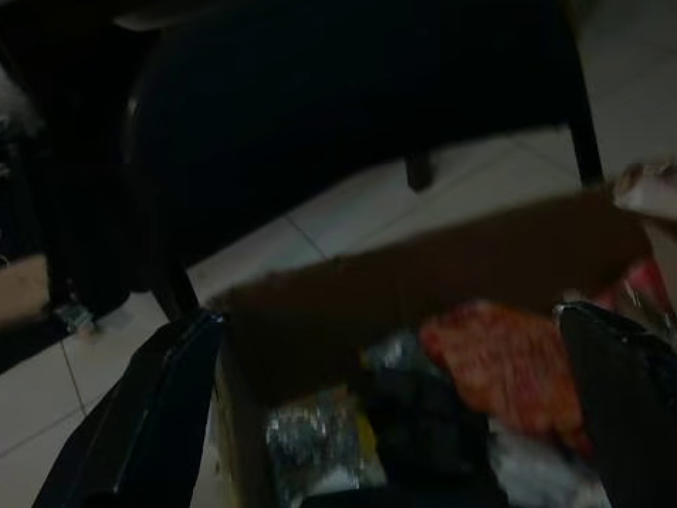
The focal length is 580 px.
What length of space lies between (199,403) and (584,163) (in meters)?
0.561

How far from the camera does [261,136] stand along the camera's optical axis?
506 millimetres

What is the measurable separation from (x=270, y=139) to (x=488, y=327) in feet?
0.791

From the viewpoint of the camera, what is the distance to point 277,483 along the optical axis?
46.4 centimetres

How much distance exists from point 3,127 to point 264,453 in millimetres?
1467

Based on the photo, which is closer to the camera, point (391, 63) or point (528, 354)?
point (528, 354)

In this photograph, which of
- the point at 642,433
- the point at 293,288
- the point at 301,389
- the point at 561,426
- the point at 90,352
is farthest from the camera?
the point at 90,352

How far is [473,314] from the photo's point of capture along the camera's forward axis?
1.612 feet

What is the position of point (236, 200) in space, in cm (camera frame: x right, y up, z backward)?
(-9.0, 4.6, -51.6)

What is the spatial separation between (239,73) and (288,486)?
1.099ft

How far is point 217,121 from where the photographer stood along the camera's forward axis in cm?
49.1

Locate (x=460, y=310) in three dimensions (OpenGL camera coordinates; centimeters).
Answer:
(10.7, -4.9, -51.1)

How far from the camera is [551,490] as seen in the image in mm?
416

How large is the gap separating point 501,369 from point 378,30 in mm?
299

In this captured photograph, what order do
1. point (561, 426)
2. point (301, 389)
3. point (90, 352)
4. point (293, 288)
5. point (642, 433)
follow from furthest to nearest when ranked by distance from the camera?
point (90, 352), point (301, 389), point (293, 288), point (561, 426), point (642, 433)

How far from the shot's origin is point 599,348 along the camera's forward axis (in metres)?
0.097

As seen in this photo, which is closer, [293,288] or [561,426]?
[561,426]

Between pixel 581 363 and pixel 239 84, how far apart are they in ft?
1.423

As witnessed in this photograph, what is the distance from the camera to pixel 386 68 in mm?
515

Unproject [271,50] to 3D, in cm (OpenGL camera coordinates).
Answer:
(-5.5, 17.0, -48.5)

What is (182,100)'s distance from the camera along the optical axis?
477 mm

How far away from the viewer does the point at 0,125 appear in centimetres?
155.2

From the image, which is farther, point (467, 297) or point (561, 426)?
point (467, 297)
